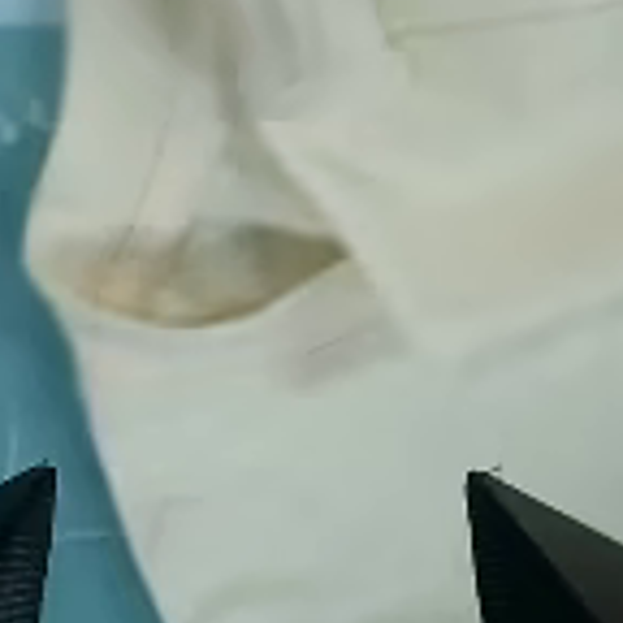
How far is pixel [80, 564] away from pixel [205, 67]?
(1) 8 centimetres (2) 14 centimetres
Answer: 2
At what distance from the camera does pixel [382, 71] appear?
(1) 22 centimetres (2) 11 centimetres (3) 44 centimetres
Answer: 1
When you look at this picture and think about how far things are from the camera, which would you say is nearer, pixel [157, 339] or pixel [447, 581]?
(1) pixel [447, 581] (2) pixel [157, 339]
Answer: 2
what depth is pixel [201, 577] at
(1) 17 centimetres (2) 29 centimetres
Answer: 2
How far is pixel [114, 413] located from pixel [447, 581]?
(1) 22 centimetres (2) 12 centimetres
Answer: 2
